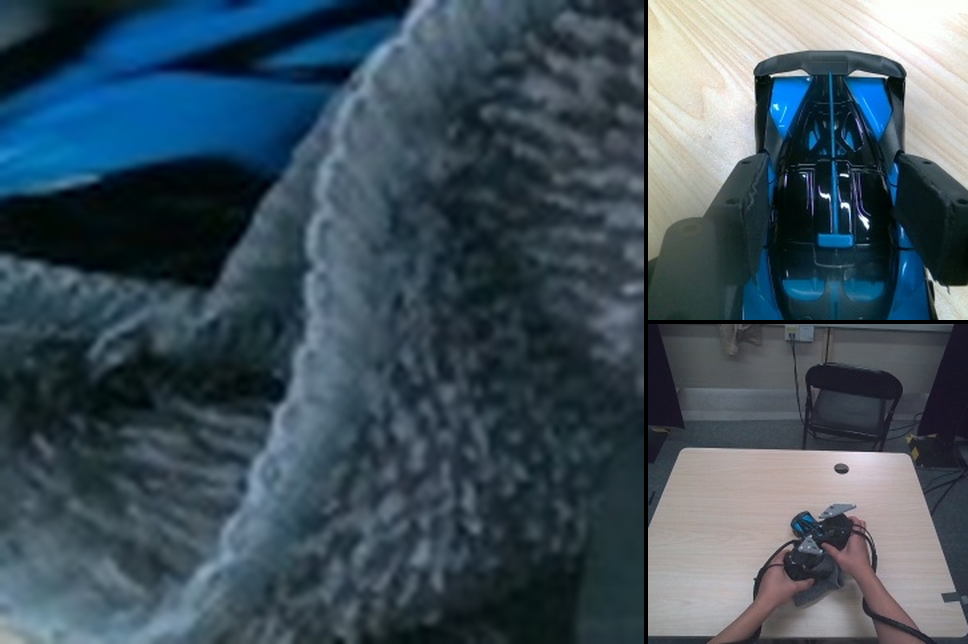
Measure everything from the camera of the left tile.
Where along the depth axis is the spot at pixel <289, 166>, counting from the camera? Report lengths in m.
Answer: roughly 0.099 meters
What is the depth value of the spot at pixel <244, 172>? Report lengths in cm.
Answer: roughly 10.1 centimeters
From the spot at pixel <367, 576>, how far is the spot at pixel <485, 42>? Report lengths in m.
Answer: roughly 0.030 meters
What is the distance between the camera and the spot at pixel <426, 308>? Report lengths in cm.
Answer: roughly 8.1 centimeters
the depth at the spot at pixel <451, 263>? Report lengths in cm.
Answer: roughly 8.1 centimeters
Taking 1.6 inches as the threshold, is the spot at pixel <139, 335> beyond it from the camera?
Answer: yes
